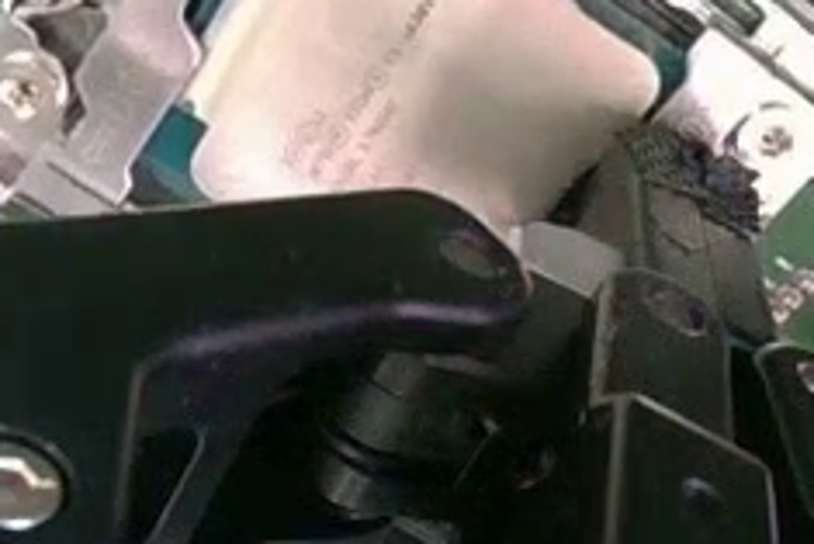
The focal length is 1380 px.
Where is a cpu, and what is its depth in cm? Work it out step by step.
Location: (417, 43)
Edges: (259, 15), (555, 195)
Span in the image = √((555 - 259)² + (195 - 15)²) = 346 px
Real span ≈ 3.9 cm
Depth = focal length × real span / span in the image = 1380 × 3.9 / 346 = 15.6 cm
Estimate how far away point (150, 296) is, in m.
0.087
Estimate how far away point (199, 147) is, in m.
0.154
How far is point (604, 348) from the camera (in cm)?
11.1
